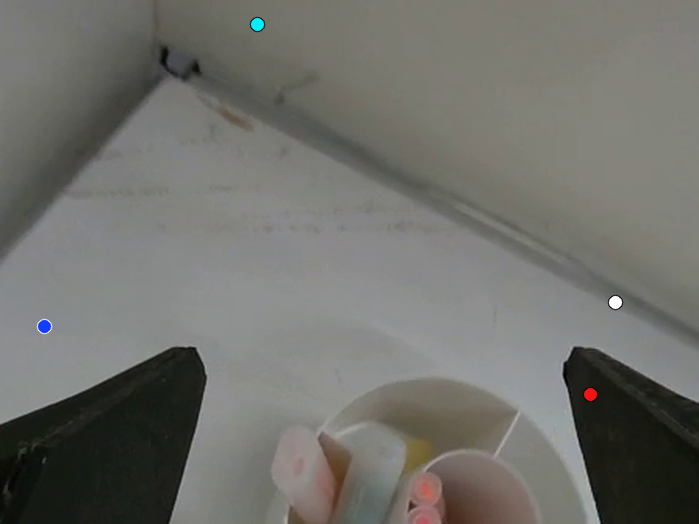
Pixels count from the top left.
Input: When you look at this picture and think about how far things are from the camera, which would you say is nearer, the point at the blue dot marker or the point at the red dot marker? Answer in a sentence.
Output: The nearer one is the point at the red dot marker.
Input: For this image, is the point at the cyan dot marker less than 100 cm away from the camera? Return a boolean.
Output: True
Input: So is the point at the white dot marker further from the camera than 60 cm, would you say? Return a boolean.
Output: False
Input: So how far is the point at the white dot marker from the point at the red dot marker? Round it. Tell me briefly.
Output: Around 39 cm, point to point.
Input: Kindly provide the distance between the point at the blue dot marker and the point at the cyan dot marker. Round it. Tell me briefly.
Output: Looks like 25 cm.
